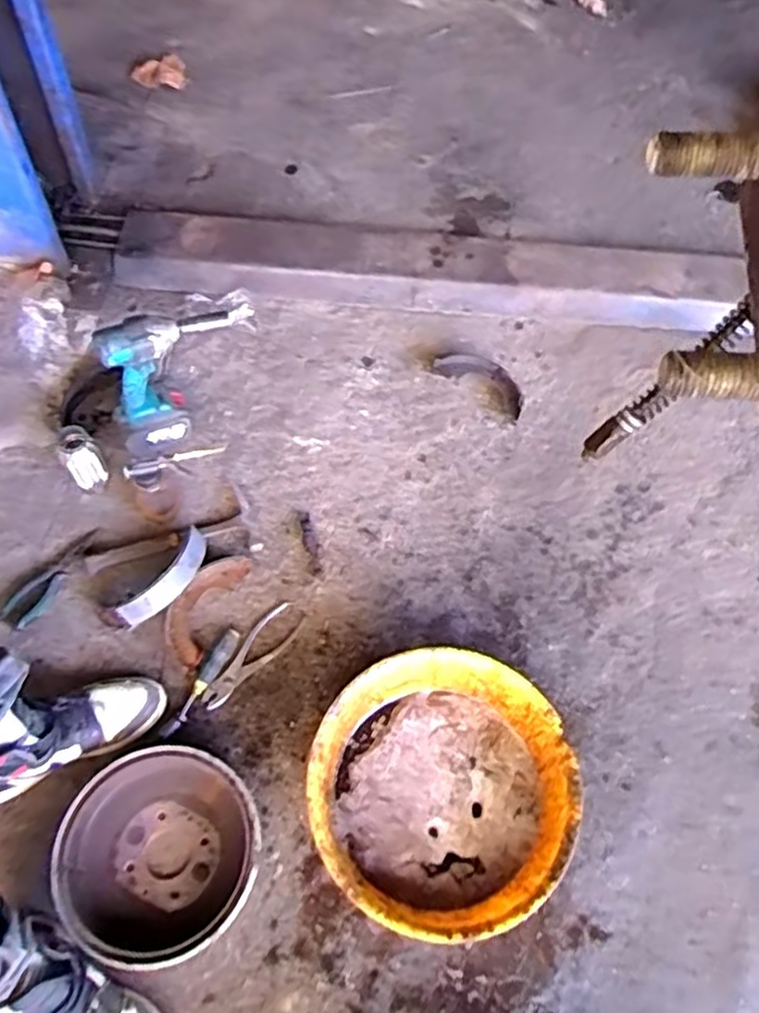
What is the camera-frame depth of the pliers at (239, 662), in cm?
114.2
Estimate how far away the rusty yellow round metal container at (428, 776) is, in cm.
101.4
